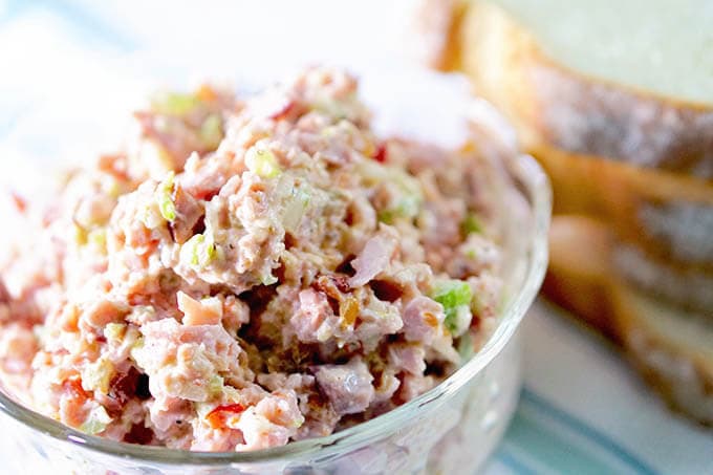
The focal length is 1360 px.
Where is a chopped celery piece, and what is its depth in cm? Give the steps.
Location: (454, 303)
Opposite edges: (450, 280), (460, 332)
Apparent size = sqrt((460 - 450)^2 + (332 - 280)^2) = 53 px
Physical size: about 1.1 cm
Distance from the camera = focal length * physical size / apparent size = 1360 * 1.1 / 53 = 28.2 cm
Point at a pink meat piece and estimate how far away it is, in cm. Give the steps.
Location: (346, 386)
Opposite edges: (318, 367), (370, 402)
Apparent size = sqrt((370 - 318)^2 + (402 - 367)^2) = 63 px
Physical size: about 1.2 cm
Distance from the camera = focal length * physical size / apparent size = 1360 * 1.2 / 63 = 25.9 cm
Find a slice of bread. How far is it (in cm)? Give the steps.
Location: (633, 317)
Opposite edges: (552, 227), (711, 422)
Apparent size = sqrt((711 - 552)^2 + (422 - 227)^2) = 252 px
Physical size: about 6.5 cm
Distance from the camera = focal length * physical size / apparent size = 1360 * 6.5 / 252 = 35.1 cm
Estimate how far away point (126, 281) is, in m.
0.26
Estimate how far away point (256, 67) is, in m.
0.37
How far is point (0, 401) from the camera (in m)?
0.27
